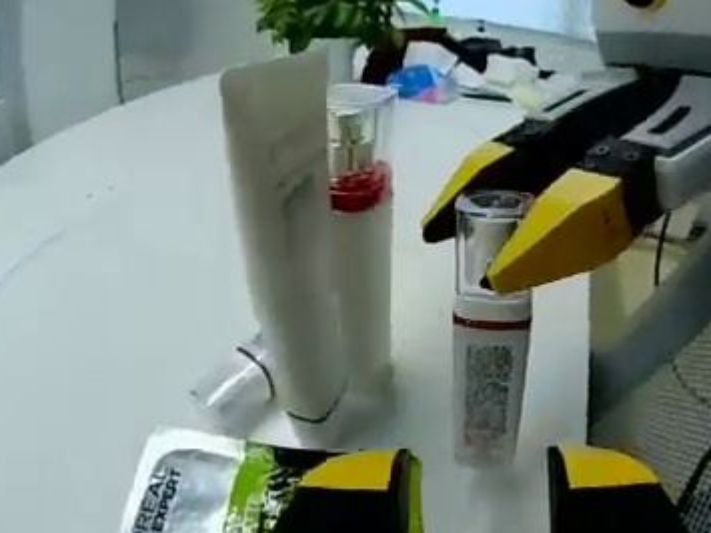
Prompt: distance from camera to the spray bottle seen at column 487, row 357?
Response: 14cm

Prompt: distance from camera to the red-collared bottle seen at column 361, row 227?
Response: 19cm

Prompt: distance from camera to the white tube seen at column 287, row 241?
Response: 14cm

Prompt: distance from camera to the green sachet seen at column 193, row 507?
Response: 18cm

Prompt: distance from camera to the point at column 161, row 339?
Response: 29cm

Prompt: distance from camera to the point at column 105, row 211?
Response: 46cm

